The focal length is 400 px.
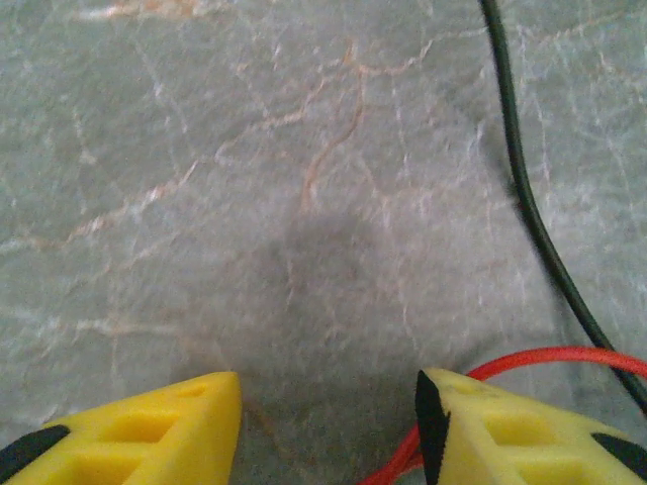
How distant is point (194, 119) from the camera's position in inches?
3.94

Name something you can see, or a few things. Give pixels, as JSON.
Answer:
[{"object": "black cable", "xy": [526, 192]}, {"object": "red cable", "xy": [546, 357]}]

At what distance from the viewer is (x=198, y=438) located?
0.238 ft

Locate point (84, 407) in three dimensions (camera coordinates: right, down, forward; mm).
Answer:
(-58, 41, 97)

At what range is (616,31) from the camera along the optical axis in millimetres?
103

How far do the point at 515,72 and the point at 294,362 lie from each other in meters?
0.09

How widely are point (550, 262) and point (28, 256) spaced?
13.1 cm

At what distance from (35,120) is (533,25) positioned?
130mm

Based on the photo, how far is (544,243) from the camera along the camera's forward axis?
0.10 meters

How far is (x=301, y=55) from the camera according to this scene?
101 mm

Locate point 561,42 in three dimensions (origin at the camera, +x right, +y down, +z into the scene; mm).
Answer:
(63, -52, 102)

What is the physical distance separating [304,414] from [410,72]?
0.09 metres

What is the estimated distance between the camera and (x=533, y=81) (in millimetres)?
102

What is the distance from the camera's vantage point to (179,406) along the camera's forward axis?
0.242 ft

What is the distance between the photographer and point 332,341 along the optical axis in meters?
0.10
